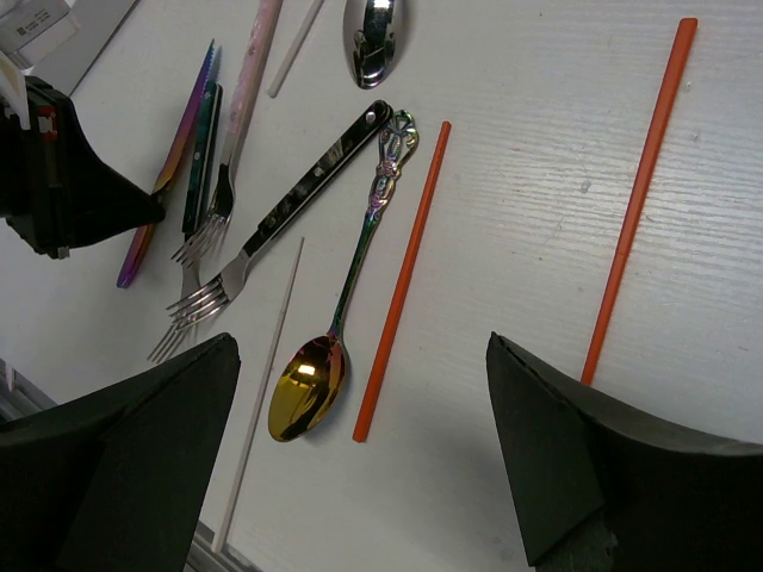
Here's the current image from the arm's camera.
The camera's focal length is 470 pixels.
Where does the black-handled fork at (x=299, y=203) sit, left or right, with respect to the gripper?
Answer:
Hmm, left.
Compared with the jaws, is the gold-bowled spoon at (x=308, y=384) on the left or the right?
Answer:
I'd say left.
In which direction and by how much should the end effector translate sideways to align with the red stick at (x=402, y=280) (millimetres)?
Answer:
Best guess: 17 mm right.
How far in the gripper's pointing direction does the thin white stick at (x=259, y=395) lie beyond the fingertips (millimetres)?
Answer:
64 mm from the fingertips.
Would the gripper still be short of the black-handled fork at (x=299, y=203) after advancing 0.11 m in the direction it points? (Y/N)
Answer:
Y.
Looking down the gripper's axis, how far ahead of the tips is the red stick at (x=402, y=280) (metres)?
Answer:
0.091 m in the pointing direction.
